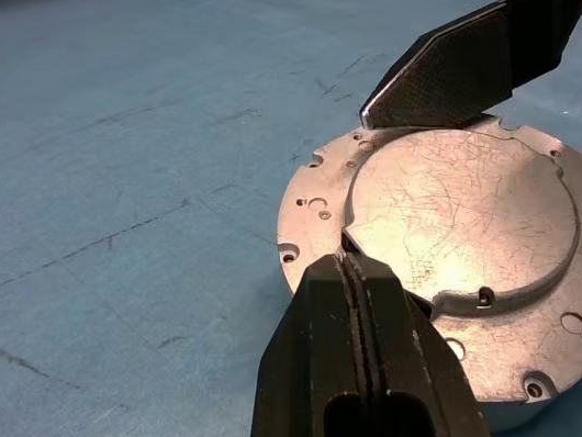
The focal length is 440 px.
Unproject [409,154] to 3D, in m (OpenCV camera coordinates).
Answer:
(0.033, -0.018, 0.120)

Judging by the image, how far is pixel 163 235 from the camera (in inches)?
6.56

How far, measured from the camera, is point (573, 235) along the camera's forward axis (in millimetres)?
101

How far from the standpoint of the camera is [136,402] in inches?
4.67

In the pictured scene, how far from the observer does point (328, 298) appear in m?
0.076

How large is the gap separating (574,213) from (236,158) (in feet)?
0.461

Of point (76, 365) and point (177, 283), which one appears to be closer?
point (76, 365)

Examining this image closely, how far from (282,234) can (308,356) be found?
2.27 inches

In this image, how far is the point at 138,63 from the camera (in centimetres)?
28.7

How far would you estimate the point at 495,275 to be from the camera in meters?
0.095

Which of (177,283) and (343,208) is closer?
(343,208)

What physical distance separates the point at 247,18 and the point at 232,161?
20.0cm

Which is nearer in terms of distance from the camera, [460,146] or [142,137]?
[460,146]

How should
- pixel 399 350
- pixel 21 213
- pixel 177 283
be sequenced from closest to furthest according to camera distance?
pixel 399 350 → pixel 177 283 → pixel 21 213

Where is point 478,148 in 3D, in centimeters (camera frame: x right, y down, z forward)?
(5.2, -2.0, 12.0)

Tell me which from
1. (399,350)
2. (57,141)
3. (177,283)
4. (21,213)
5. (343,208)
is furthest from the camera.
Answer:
(57,141)

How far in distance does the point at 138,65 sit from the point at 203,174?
0.434ft

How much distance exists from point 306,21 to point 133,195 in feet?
0.749

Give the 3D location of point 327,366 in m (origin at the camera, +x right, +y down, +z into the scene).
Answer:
(0.005, 0.021, 0.062)

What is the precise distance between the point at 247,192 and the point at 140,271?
2.20 inches

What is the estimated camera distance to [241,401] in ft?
0.389

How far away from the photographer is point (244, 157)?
0.204m

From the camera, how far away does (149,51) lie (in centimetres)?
30.3
